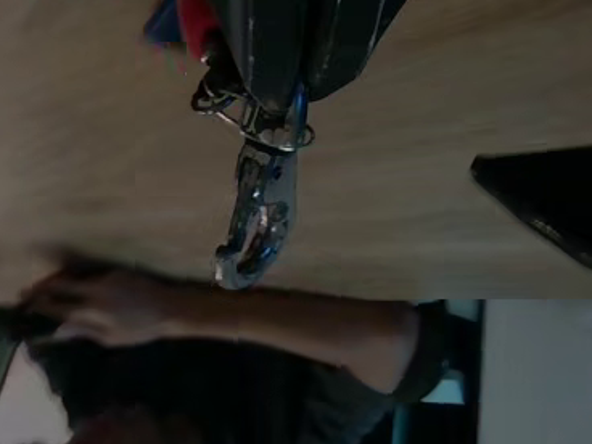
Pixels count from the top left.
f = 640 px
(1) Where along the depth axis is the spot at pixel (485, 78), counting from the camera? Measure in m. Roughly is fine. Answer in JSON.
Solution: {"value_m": 0.31}
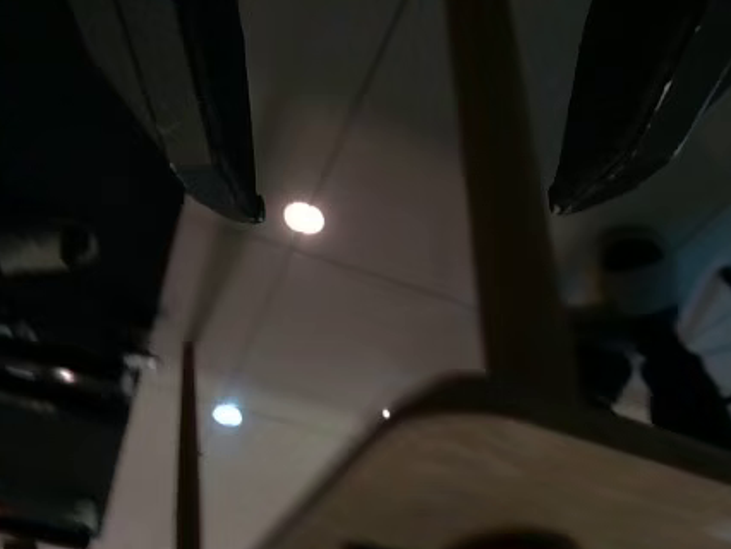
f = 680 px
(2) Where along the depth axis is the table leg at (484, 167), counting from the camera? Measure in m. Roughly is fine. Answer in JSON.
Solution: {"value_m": 0.42}
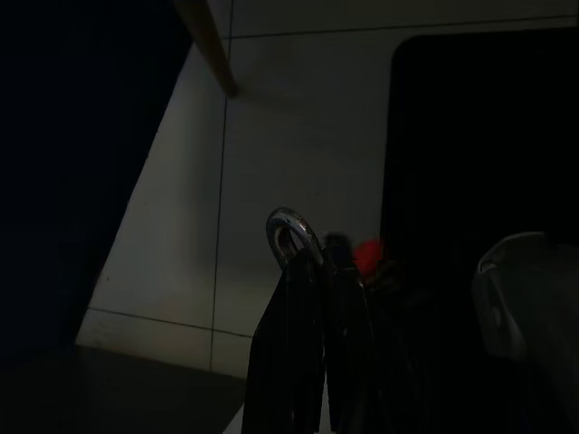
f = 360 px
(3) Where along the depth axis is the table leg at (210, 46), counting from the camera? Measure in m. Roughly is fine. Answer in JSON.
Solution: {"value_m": 0.51}
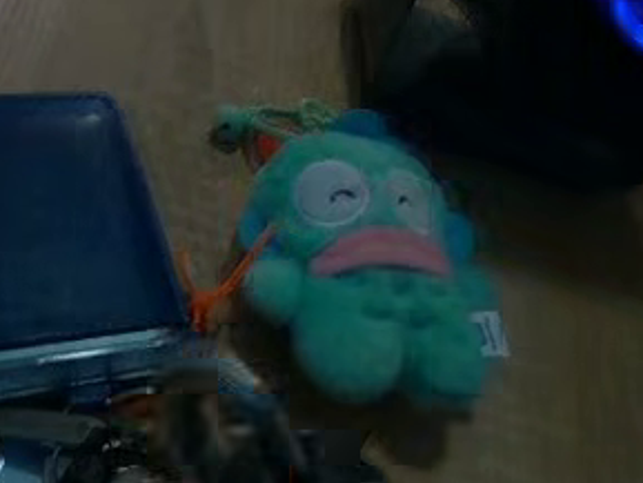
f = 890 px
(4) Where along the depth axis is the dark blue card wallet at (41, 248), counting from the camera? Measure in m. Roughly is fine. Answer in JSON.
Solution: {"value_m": 0.24}
